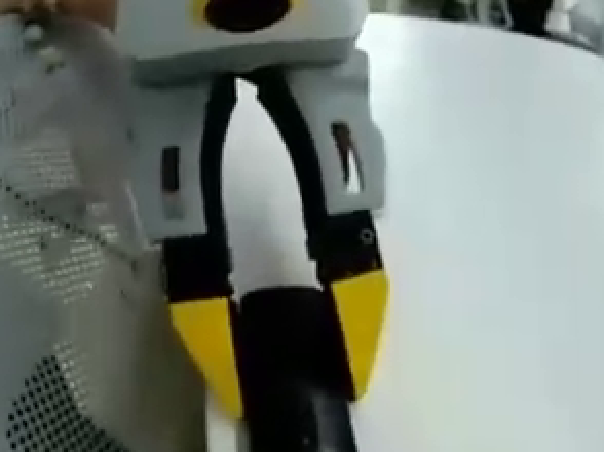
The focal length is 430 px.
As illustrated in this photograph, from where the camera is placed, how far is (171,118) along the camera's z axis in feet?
0.475

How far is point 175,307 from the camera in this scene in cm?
14.0

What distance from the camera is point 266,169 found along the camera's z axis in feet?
0.940

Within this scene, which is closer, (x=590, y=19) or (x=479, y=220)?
(x=479, y=220)

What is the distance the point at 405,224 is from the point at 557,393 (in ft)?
0.407

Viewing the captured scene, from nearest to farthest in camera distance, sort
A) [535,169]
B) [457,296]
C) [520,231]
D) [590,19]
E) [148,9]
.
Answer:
1. [148,9]
2. [457,296]
3. [520,231]
4. [535,169]
5. [590,19]

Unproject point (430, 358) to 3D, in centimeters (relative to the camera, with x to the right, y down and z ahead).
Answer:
(5.6, 5.6, 17.5)

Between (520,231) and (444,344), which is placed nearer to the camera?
(444,344)

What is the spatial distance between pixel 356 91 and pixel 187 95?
58mm

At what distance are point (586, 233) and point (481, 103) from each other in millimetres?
193

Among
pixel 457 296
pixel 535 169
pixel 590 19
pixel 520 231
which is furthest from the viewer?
pixel 590 19

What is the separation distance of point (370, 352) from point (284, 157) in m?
0.180

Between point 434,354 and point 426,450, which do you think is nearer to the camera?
point 426,450

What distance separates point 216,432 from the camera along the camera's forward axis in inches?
5.77

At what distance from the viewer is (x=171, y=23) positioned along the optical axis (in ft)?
0.352

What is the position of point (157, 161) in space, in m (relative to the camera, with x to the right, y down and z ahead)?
(-0.049, -0.024, 0.144)

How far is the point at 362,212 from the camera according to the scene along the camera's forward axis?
149mm

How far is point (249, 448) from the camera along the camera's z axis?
0.467 ft

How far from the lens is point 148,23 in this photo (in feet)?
0.349

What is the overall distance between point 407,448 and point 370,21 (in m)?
0.669

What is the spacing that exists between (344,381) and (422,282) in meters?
0.078

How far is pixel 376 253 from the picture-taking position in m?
0.147

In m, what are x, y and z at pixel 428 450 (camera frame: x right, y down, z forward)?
(0.048, 0.083, 0.143)
